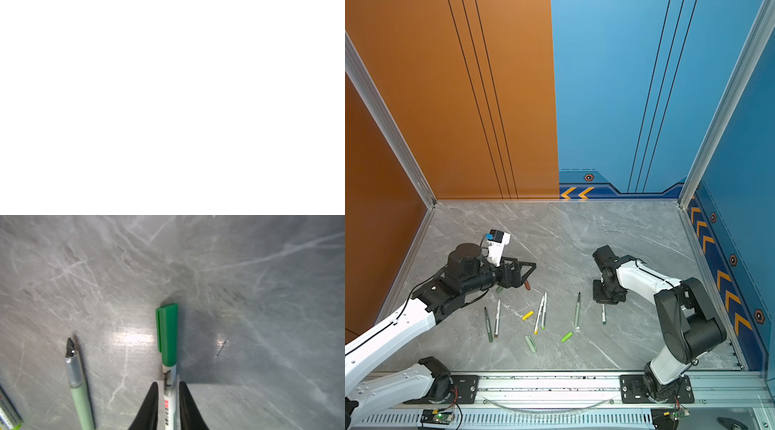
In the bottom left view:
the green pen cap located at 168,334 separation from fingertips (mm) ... 45
